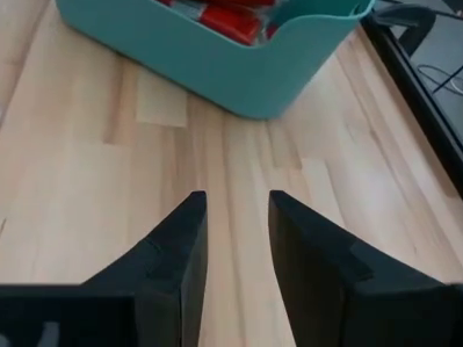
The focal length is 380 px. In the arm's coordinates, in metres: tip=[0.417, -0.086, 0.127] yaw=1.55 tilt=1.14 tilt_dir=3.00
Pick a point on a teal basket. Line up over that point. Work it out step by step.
Teal basket: at (251, 79)
Where the gripper would land: (162, 339)
Offset right in the picture ≈ 0.044 m
Offset up in the picture ≈ 0.168 m
Picture right, in the arm's axes = (cos(yaw), sin(yaw)) = (cos(1.55), sin(1.55)) = (0.021, 1.000)
Picture up, in the arm's axes = (-sin(yaw), cos(yaw)) = (-1.000, 0.021)
Move = offset right · picture right + offset up · picture up = 0.044 · (0.021, 1.000) + 0.168 · (-1.000, 0.021) = (-0.167, 0.048) m
New position = tip + move = (0.417, -0.086) + (-0.167, 0.048) = (0.250, -0.038) m
Length of the move = √((-0.167)² + 0.048²) = 0.174 m
Lined up before moving (within 0.02 m)? 0.174 ≥ 0.02, so no
